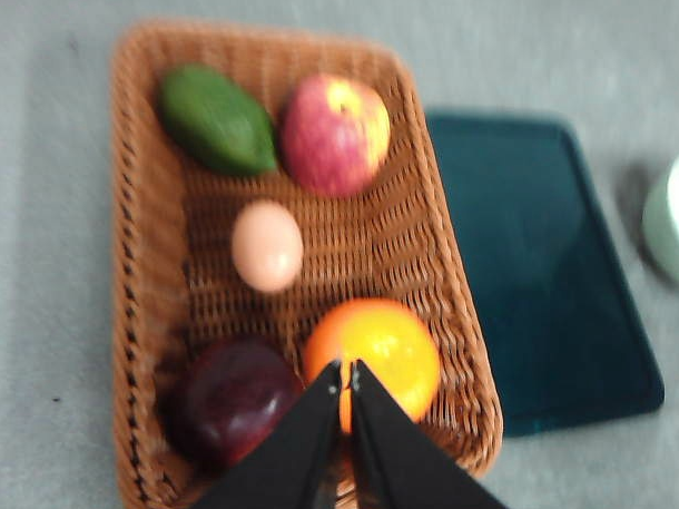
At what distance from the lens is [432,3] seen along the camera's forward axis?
0.493 meters

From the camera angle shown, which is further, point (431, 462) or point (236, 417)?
point (236, 417)

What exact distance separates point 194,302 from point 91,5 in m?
0.248

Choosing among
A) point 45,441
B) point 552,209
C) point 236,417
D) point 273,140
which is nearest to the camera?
point 236,417

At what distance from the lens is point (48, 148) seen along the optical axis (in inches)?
13.18

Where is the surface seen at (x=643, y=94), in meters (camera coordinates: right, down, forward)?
(0.324, -0.171, 0.534)

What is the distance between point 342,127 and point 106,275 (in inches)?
6.71

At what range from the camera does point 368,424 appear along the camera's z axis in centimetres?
9.3

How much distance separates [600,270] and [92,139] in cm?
40.3

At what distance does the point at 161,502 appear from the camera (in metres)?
0.224

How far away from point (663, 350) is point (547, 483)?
164 mm

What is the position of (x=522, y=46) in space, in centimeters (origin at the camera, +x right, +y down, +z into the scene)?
(18.4, -20.9, 50.7)

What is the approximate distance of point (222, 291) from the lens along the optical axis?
0.320 metres

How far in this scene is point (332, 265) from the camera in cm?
35.0

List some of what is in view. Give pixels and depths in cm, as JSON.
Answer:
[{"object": "green avocado", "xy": [217, 120], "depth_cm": 30.6}, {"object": "apple", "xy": [336, 134], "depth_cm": 30.6}, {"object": "dark purple fruit", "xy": [230, 398], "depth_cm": 24.1}, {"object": "egg", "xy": [267, 245], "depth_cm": 29.8}, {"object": "basket", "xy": [136, 266], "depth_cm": 25.8}]

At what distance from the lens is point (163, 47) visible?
1.054 feet

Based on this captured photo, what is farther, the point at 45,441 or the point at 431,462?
the point at 45,441

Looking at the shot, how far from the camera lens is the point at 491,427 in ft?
0.916
